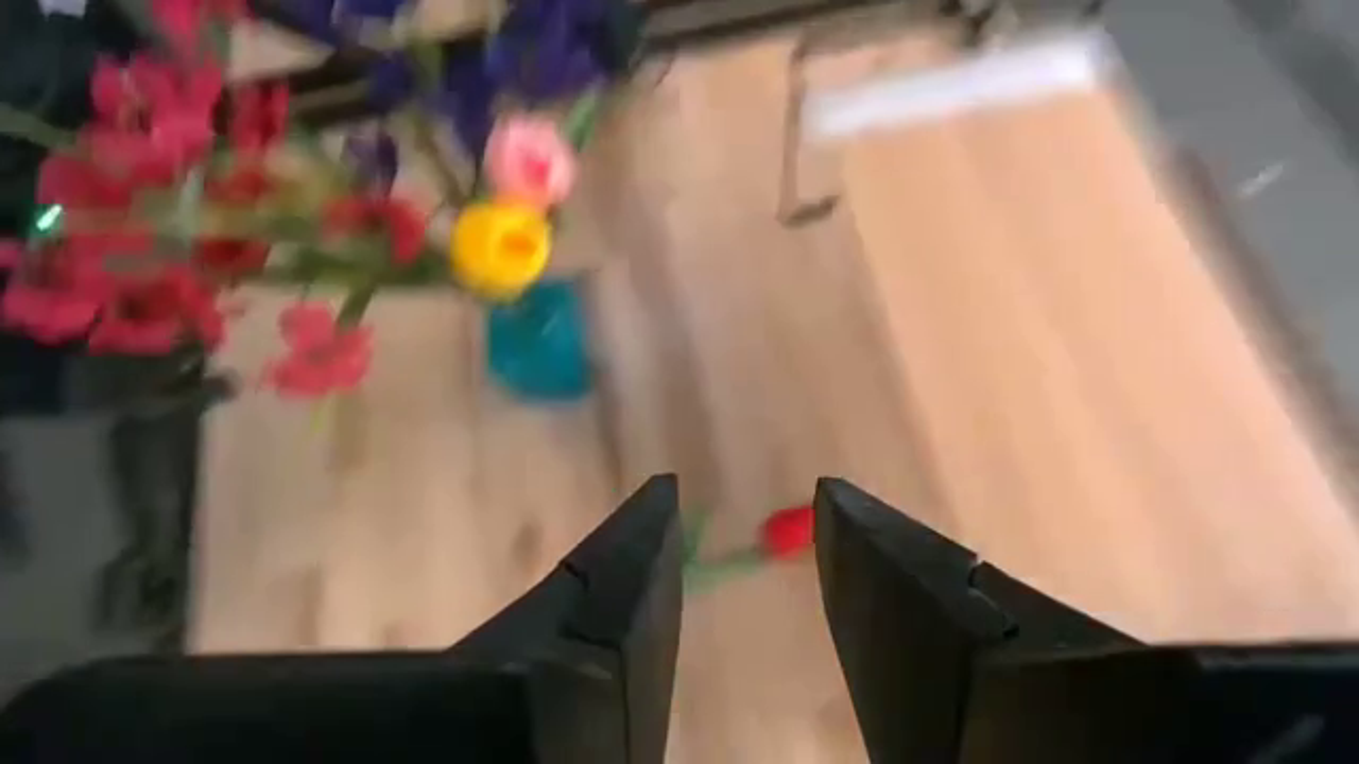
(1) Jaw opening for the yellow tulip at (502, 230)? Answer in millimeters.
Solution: roughly 35 millimeters
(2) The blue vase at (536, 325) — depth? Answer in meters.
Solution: roughly 0.458 meters
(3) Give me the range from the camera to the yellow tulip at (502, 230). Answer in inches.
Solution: roughly 9.7 inches
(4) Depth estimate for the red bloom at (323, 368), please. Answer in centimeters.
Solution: roughly 23.2 centimeters
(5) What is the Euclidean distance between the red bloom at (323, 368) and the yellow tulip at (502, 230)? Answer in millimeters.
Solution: roughly 77 millimeters
